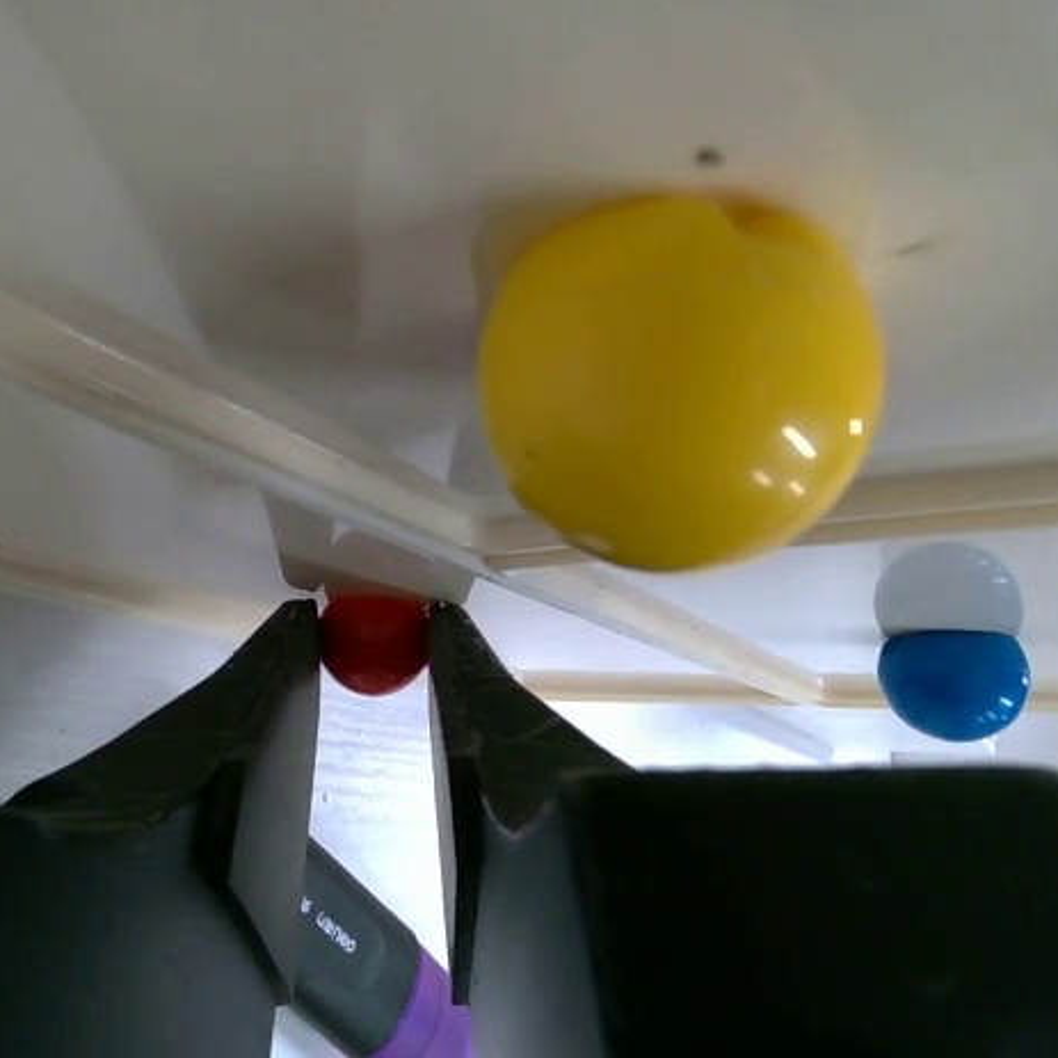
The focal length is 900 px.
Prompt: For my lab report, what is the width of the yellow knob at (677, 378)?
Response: About 1.9 cm, judging by the image.

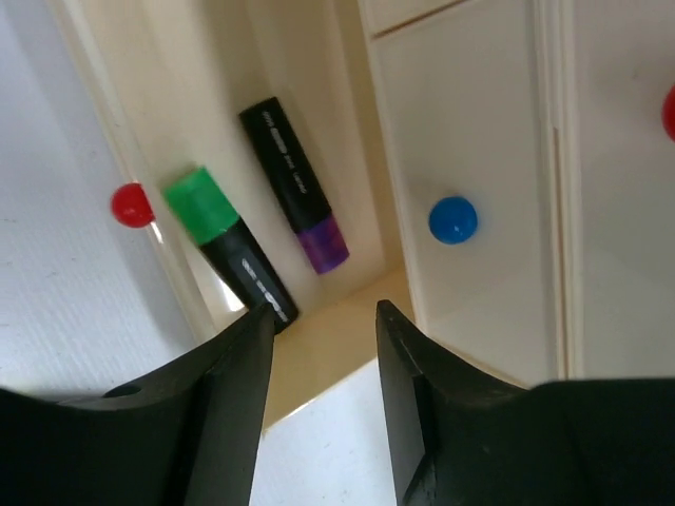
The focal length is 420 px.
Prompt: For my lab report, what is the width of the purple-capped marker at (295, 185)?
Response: About 2.6 cm, judging by the image.

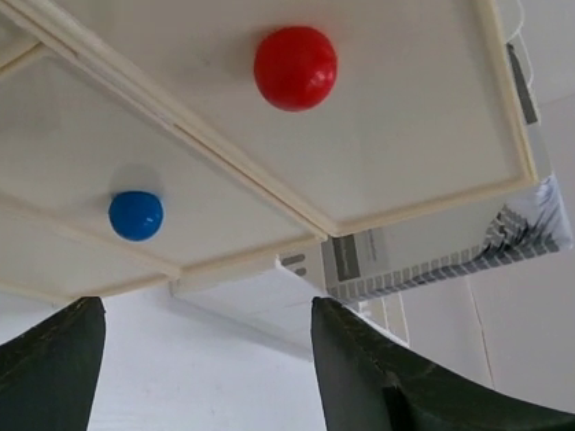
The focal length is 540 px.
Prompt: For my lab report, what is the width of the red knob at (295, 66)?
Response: About 1.9 cm, judging by the image.

